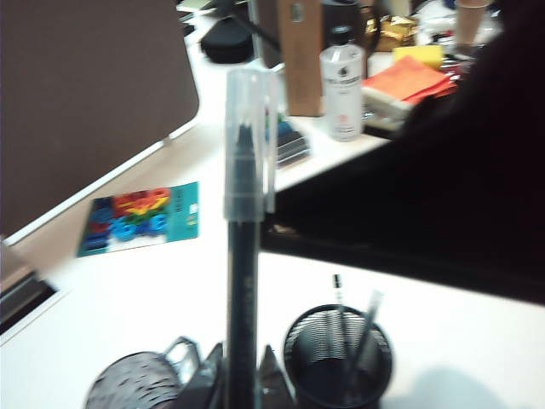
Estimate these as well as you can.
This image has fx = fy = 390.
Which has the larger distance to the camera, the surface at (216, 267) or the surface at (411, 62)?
The surface at (411, 62)
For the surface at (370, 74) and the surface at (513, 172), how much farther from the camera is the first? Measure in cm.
82 cm
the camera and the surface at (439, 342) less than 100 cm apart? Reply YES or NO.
YES
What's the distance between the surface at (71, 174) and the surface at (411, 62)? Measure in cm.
70 cm
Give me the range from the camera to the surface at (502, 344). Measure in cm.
41 cm
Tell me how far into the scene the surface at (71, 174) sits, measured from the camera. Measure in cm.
61 cm
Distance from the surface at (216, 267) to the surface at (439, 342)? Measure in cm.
28 cm
